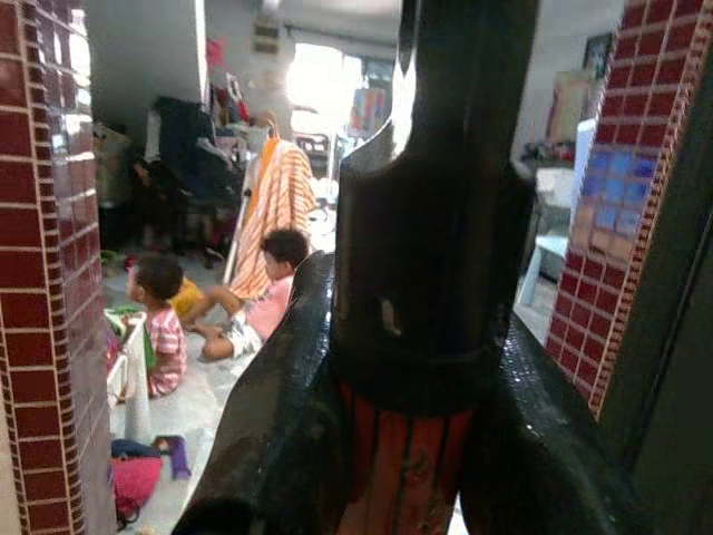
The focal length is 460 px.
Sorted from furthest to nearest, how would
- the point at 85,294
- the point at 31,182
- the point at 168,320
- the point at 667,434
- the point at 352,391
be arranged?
the point at 168,320, the point at 667,434, the point at 85,294, the point at 31,182, the point at 352,391

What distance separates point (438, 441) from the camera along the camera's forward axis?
0.061 m

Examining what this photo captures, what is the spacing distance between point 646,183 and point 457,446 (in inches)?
33.81

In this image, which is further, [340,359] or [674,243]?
[674,243]

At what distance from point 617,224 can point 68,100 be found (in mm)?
864

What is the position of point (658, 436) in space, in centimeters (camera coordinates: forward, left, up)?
(85.9, -56.8, -32.2)

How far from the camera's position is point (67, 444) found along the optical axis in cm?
56.7

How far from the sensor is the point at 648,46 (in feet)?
2.492

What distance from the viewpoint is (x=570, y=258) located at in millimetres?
906

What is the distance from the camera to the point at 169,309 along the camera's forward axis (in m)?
1.463

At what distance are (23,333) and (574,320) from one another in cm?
89.2

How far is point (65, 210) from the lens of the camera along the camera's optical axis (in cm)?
55.0

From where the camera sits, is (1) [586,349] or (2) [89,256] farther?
(1) [586,349]

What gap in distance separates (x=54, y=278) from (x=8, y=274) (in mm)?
43

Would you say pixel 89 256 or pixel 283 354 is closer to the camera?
pixel 283 354

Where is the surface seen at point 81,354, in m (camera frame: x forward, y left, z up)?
(0.614, 0.379, -0.119)

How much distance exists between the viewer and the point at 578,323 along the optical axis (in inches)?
34.73

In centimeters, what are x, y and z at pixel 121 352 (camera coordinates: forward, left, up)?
(100.3, 52.9, -19.0)

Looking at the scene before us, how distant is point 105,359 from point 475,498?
2.663 ft

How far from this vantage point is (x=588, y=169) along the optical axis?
0.869 m

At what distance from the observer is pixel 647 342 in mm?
821

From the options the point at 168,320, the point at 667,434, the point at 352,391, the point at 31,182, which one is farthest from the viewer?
the point at 168,320

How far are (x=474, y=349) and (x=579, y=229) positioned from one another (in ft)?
3.055
